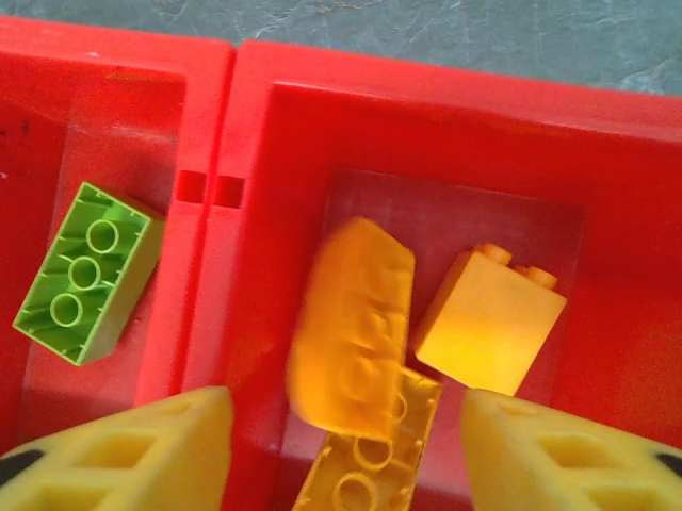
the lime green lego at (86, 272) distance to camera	16.2 cm
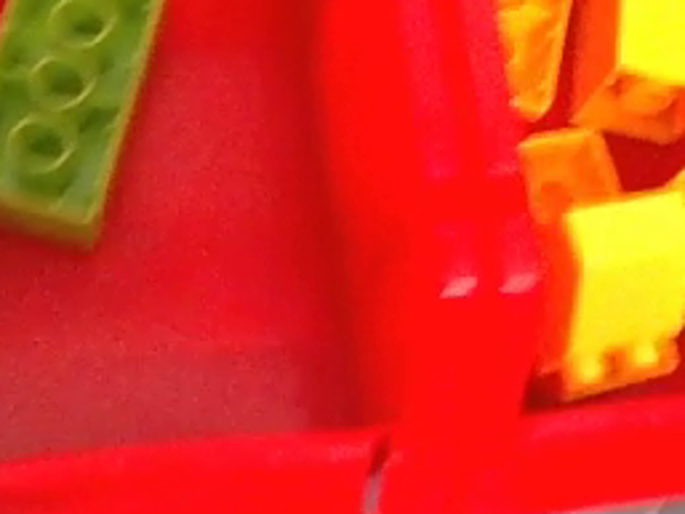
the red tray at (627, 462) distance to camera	22.0 cm
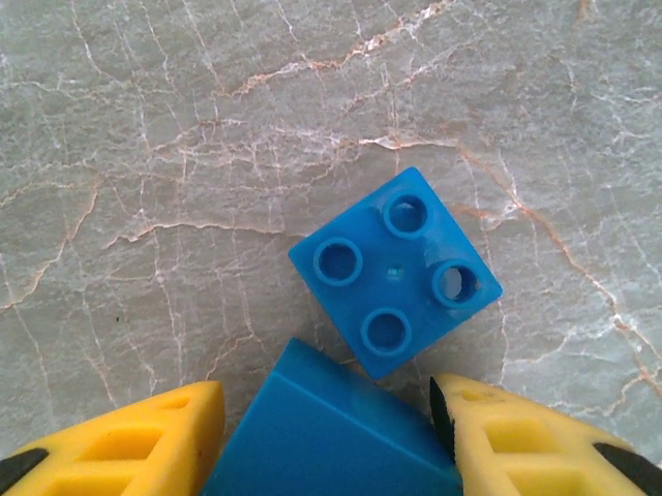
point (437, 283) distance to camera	7.7 cm
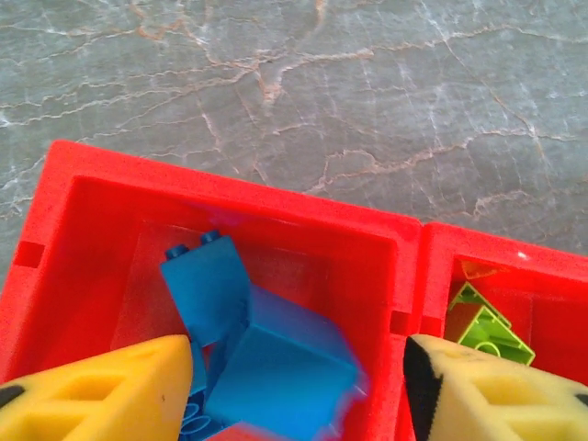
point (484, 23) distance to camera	23.3 cm
